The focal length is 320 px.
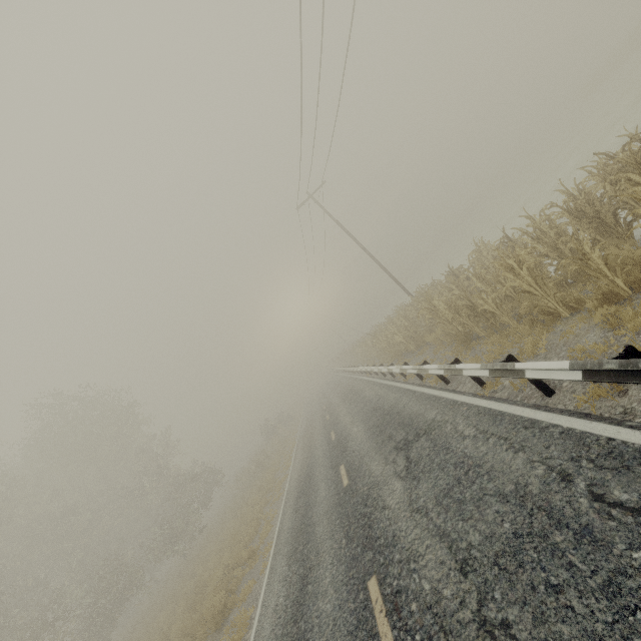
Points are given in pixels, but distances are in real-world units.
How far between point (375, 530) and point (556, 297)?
19.1ft

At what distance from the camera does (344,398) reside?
2211 centimetres

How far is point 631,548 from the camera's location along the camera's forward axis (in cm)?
269

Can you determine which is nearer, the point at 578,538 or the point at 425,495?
the point at 578,538

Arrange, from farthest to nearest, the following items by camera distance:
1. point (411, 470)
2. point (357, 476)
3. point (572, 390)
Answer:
point (357, 476) → point (411, 470) → point (572, 390)

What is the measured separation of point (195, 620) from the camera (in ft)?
38.6

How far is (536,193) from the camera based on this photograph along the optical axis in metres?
24.6

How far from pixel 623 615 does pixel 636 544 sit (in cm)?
57

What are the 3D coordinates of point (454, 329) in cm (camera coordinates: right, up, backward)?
(456, -29, -1093)

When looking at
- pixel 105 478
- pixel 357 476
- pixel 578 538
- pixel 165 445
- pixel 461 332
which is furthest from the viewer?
pixel 165 445

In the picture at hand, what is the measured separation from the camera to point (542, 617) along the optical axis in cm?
281

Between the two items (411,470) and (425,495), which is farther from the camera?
(411,470)

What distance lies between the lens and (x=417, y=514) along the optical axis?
5395mm

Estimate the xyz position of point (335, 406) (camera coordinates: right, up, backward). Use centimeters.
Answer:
(103, -606, -2269)

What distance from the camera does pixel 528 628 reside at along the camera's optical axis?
2.83m

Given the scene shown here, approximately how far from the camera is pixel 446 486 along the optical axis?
534 cm

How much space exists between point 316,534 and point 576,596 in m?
6.82

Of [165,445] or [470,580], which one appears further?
[165,445]

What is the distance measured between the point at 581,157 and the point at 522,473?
24473mm

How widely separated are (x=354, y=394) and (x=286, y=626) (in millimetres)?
14121

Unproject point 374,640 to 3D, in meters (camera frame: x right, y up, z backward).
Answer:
(0.69, -4.13, -4.14)
